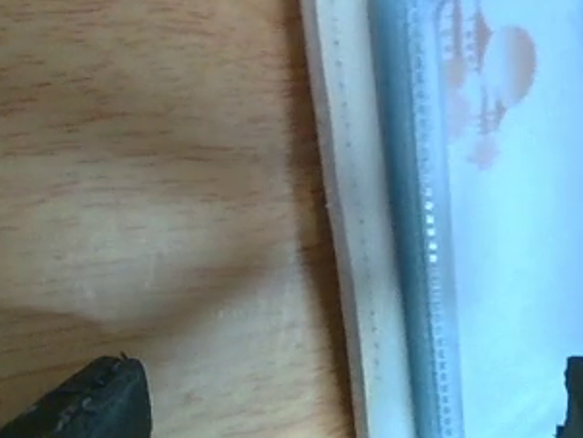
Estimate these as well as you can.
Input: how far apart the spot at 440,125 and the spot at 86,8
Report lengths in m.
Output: 0.049
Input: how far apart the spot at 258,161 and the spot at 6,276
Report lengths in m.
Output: 0.035
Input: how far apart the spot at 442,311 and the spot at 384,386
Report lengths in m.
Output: 0.016
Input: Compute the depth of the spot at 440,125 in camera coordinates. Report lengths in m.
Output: 0.105
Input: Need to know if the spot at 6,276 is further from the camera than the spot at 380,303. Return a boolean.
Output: false
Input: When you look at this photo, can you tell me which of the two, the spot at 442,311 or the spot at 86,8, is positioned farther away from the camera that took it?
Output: spot at 442,311
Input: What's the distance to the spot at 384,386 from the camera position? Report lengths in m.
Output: 0.122
